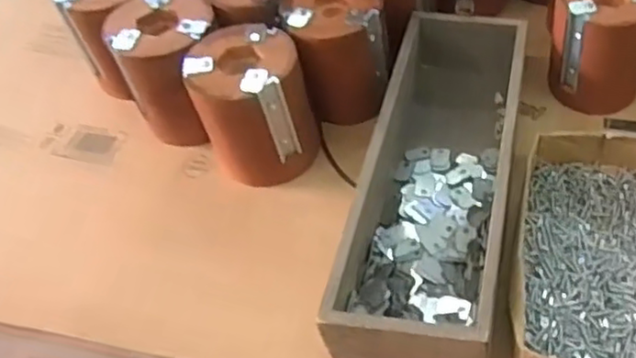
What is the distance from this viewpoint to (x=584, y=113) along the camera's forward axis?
20.25 inches

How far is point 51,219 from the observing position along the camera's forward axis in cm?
55.0

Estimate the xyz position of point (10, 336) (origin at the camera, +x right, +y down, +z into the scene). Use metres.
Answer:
(-0.198, 0.103, 0.513)

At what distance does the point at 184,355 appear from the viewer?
0.479 meters

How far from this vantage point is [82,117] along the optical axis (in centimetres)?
61.7

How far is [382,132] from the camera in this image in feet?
1.538

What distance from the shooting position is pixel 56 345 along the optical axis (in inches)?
19.81

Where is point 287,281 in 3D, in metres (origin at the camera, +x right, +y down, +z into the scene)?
(-0.017, 0.070, 0.480)

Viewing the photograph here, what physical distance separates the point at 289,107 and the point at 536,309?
0.227 meters

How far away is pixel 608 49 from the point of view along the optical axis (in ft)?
1.502

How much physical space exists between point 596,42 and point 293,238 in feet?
0.884

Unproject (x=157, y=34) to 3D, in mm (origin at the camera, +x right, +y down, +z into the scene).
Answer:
(-116, -111, 528)

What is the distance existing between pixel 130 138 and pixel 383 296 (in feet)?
0.909

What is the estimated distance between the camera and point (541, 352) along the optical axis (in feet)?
1.221

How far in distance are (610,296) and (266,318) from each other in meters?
0.231

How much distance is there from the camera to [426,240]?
0.460 m
